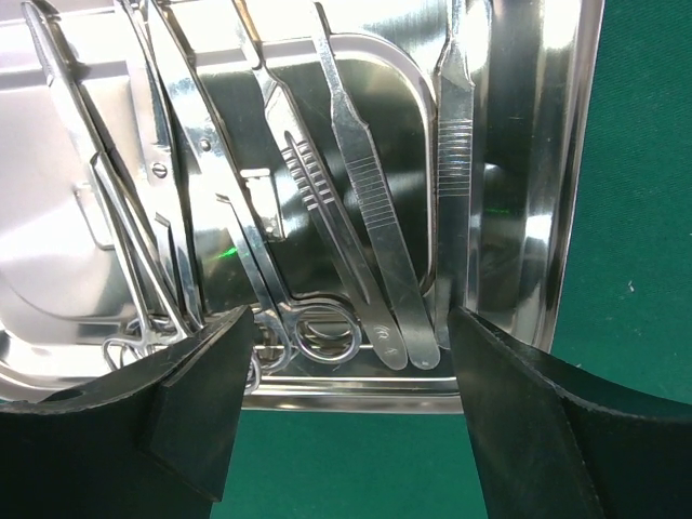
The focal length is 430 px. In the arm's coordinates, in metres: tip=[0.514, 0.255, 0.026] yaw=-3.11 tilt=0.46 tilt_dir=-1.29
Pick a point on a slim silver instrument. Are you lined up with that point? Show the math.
Slim silver instrument: at (351, 132)
Spot straight below the gripper: (352, 308)
Error right in the picture: about 0.001 m
Error up in the picture: about 0.062 m
Picture right, in the arm's axes = (cos(yaw), sin(yaw)) = (cos(-3.11), sin(-3.11)) = (-1.000, -0.032)
Picture up, in the arm's axes = (-sin(yaw), cos(yaw)) = (0.032, -1.000)
Move = error right * picture right + error up * picture up = 0.001 * (-1.000, -0.032) + 0.062 * (0.032, -1.000) = (0.001, -0.062) m
Target = tip + move = (0.514, 0.255) + (0.001, -0.062) = (0.515, 0.193) m
Distance to move = sqrt(0.001^2 + (-0.062)^2) = 0.062 m
Lined up (within 0.02 m)? 0.062 >= 0.02, so no
